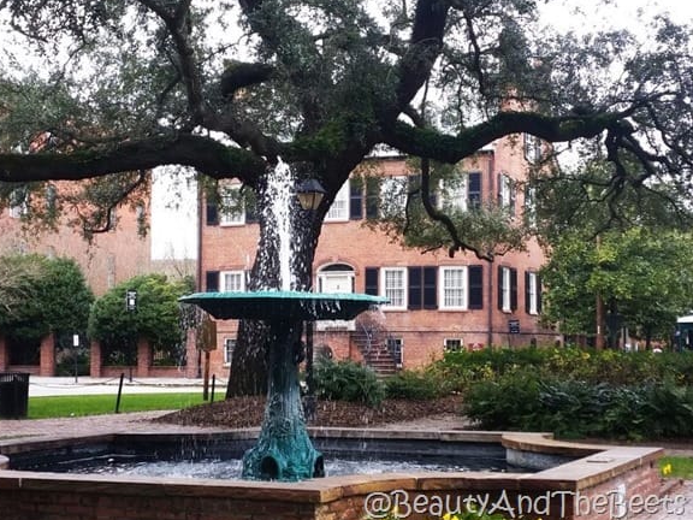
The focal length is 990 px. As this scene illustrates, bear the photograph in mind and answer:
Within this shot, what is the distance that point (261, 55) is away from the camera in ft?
63.3

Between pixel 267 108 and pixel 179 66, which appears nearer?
pixel 179 66

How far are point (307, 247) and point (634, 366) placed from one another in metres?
8.05

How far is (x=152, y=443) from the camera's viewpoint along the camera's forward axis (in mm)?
13020

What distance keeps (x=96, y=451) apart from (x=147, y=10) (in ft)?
30.0

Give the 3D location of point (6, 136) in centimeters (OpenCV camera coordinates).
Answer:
(-707, -257, 2055)

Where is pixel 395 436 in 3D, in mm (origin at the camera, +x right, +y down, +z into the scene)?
(645, 2332, 13094)

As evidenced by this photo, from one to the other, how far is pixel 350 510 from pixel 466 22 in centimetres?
1484

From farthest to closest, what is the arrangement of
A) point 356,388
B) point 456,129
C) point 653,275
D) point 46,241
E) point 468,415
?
point 46,241 → point 653,275 → point 456,129 → point 356,388 → point 468,415

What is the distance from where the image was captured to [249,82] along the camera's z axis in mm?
20500

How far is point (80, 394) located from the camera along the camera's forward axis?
30.3 metres

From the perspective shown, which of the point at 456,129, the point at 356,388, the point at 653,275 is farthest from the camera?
the point at 653,275

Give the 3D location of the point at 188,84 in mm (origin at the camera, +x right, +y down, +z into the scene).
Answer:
(-2672, -2957, 16686)

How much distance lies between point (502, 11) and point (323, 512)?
1447cm

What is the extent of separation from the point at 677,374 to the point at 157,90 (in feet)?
40.6

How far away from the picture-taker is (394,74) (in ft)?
60.7

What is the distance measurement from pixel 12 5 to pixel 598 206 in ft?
49.8

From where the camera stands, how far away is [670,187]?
76.9 feet

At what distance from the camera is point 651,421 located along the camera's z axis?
48.6 ft

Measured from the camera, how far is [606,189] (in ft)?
84.2

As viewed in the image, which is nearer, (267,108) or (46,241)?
(267,108)

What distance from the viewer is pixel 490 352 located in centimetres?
2518
